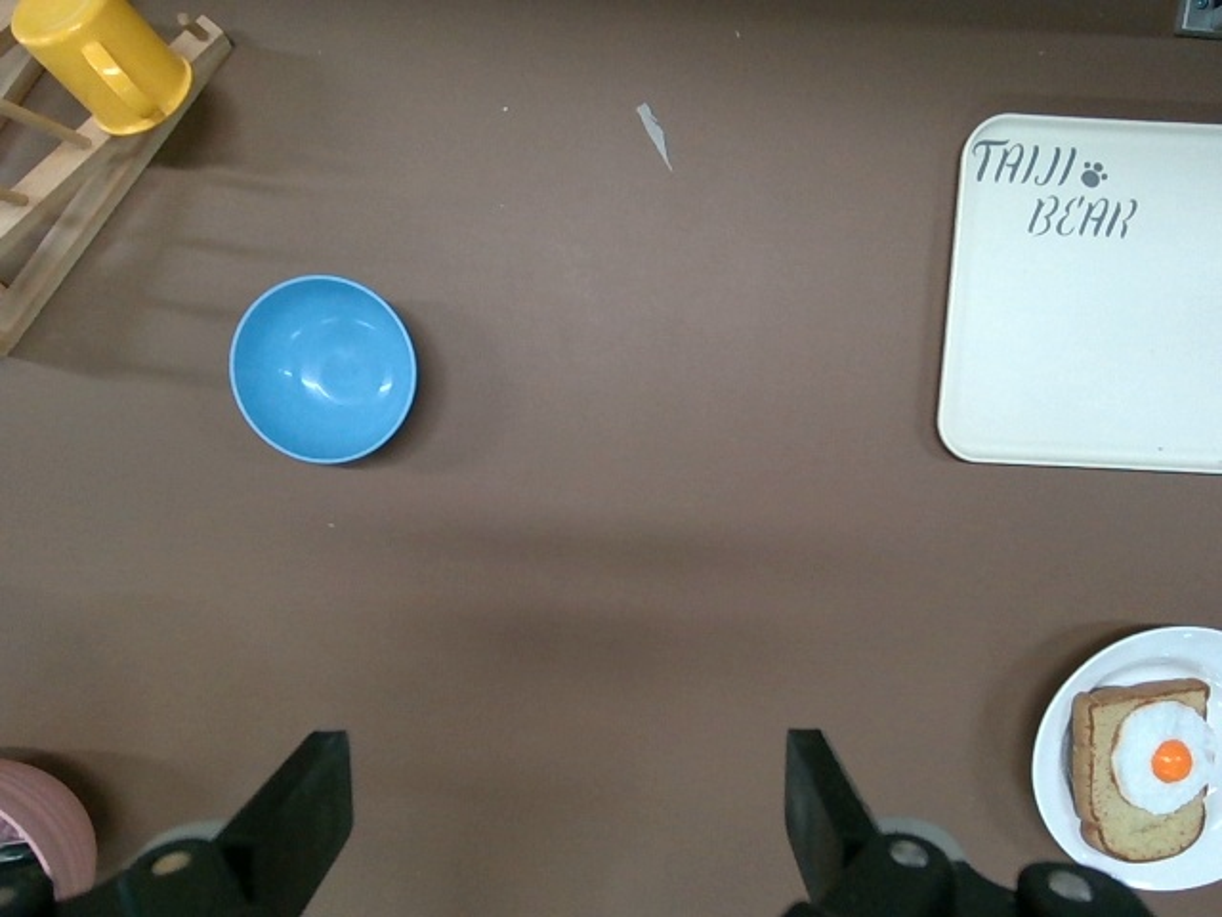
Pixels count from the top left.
If you measured straight from the egg slice at <1165, 753> to the bread at <1135, 835> with a ruler, what would you get?
1) 4.3 cm
2) 2.7 cm
3) 1.6 cm
4) 7.0 cm
Answer:
4) 7.0 cm
Work out how far the blue bowl at <319, 354> is from the white plate at <1169, 650>.
1) 46.2 cm
2) 107.9 cm
3) 164.9 cm
4) 70.6 cm
Answer:
4) 70.6 cm
How wide is the blue bowl from the gripper's point of view?
1) 13.3 cm
2) 22.1 cm
3) 36.7 cm
Answer:
1) 13.3 cm
What's the camera depth reading for the bread?
1) 57.9 cm
2) 115.4 cm
3) 230.0 cm
4) 458.6 cm
Answer:
1) 57.9 cm
